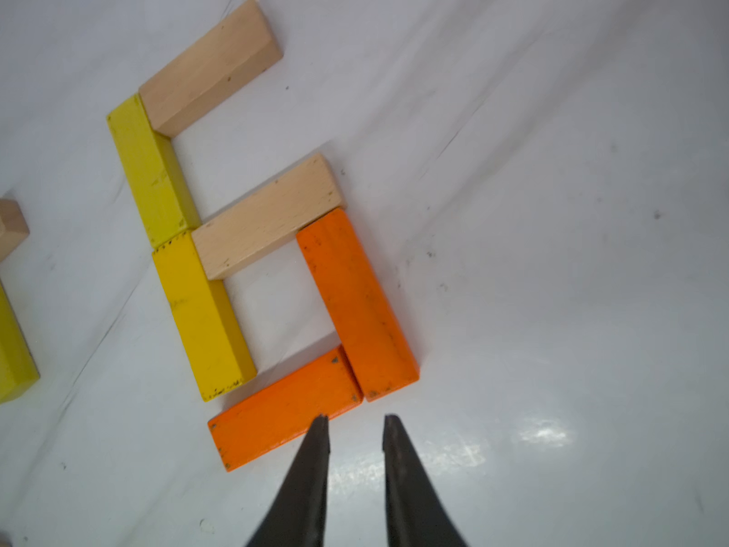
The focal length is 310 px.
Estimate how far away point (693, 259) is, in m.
0.133
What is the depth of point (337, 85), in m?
0.173
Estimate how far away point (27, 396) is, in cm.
22.3
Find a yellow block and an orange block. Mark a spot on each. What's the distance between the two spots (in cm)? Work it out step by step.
Yellow block: at (164, 202), depth ≈ 18.2 cm
Orange block: at (270, 418), depth ≈ 16.3 cm
Gap across the image ≈ 13.0 cm
Depth gap = 18.2 − 16.3 = 1.9 cm
Distance = √(gap across the image² + depth gap²) = √(13.0² + 1.9²) = 13.1 cm
